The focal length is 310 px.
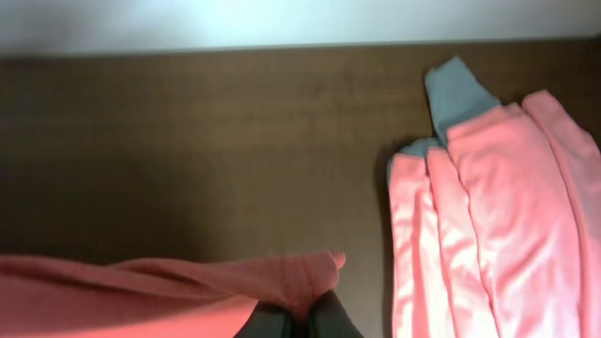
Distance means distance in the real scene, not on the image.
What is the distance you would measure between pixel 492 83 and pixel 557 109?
89 millimetres

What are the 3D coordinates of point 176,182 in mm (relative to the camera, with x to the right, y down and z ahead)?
(-155, 18, 387)

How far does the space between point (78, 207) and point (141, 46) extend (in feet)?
0.743

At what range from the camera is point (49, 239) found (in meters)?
0.360

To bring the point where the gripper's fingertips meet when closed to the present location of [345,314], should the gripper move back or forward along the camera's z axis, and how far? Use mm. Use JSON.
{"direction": "back", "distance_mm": 32}

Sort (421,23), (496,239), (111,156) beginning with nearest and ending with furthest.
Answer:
(496,239), (111,156), (421,23)

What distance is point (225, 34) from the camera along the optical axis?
1.343 ft

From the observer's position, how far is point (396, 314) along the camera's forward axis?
0.344m

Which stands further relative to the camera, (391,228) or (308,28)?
(308,28)

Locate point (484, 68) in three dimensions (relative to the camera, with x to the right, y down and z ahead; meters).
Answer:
(0.284, -0.153, 0.461)

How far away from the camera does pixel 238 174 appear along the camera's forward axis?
39.5 cm

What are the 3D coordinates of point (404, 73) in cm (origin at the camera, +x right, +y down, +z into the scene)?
(15.7, -14.0, 44.9)

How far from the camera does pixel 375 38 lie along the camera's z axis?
0.451m

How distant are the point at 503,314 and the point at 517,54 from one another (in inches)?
15.21

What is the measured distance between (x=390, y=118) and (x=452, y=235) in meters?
0.173

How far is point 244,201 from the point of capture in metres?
0.386

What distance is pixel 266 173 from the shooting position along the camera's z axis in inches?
15.64

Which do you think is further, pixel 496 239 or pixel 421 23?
pixel 421 23

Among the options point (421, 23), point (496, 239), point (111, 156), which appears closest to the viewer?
point (496, 239)

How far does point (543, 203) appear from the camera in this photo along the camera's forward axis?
349mm

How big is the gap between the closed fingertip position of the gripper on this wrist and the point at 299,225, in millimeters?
290

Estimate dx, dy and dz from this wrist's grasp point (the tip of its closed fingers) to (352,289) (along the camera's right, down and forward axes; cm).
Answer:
(6.6, 11.2, 27.1)

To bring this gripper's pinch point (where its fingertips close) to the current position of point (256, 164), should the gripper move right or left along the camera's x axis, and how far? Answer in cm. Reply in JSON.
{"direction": "left", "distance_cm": 5.3}

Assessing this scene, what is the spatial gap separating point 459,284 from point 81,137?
496 mm

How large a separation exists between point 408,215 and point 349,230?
7.3cm

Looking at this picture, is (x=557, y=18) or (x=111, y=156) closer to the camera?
(x=111, y=156)

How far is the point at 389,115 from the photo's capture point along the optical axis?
42.9 cm
